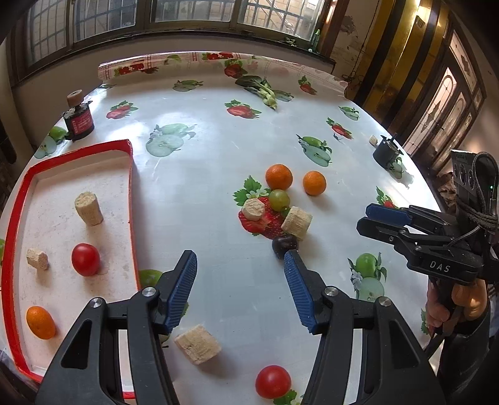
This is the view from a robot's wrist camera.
[request] To centre the black pot seen at (386, 153) in the frame, would a right or left pan of the camera help?
[reply] Right
[request] From the camera's view, a person staring at the loose beige block seen at (197, 343) hears 'look at the green grape seen at (278, 199)'. Which way do they turn, right or left?
[reply] Right
[request] Which of the loose beige block seen at (197, 343) or the green grape seen at (278, 199) could the wrist camera touch with a longer straight move?
[reply] The green grape
